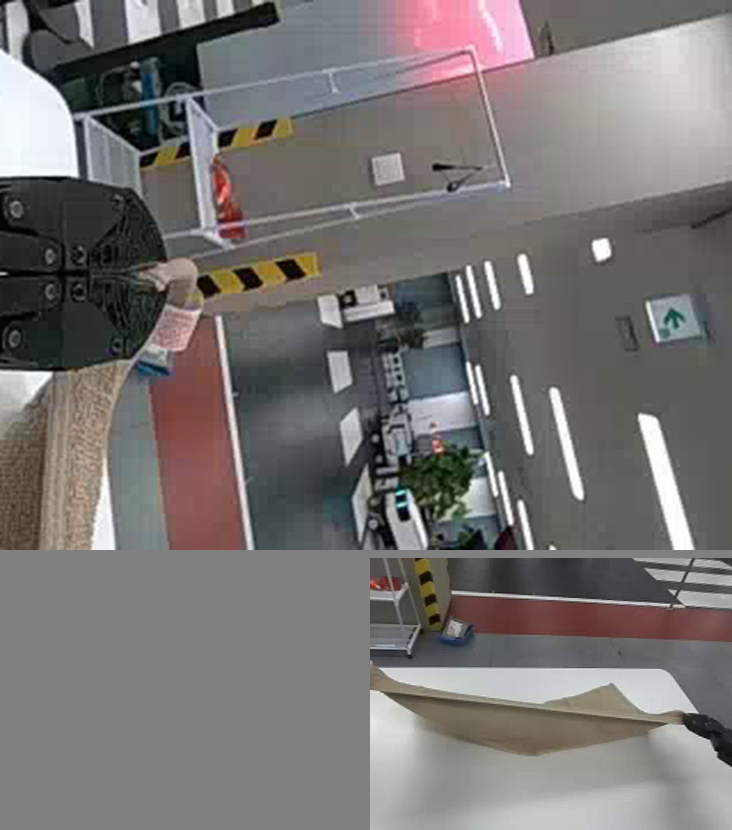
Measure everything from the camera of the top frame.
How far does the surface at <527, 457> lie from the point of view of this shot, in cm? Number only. 859
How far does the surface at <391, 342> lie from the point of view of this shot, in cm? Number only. 1340
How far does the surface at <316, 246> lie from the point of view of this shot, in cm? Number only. 205
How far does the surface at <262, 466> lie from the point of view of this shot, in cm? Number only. 330
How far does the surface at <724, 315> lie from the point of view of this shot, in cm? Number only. 262
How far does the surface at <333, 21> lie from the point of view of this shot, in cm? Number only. 222
